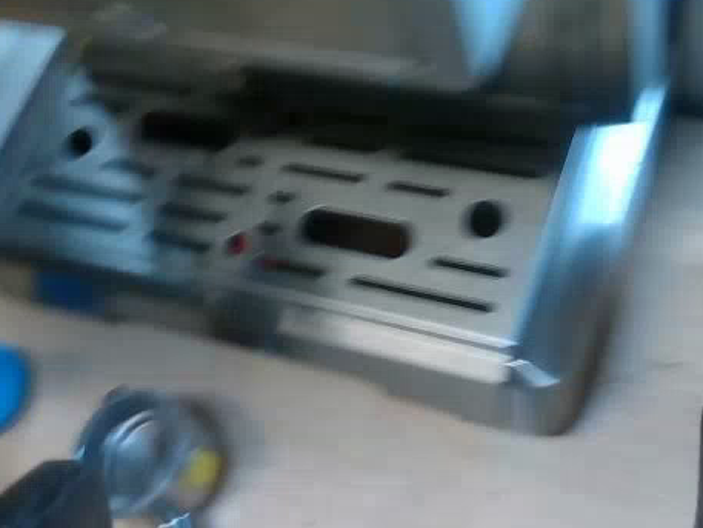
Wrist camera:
Which is further into the scene, the spot at pixel (443, 243) or the spot at pixel (31, 290)? Tell me briefly.
Answer:
The spot at pixel (31, 290), I'd say.
What's the z-distance of the spot at pixel (597, 248) from the camera? I need it in m. Tell me briefly.
Answer:
It's about 0.388 meters away.
Distance between the spot at pixel (526, 479) and the spot at pixel (571, 445) please
I need it in m. Tell me briefly.
Answer:
Estimated: 0.024 meters.
Estimate the camera's range to the spot at pixel (662, 371). I need it in m. Tell me briefly.
Answer:
0.409 meters or so.
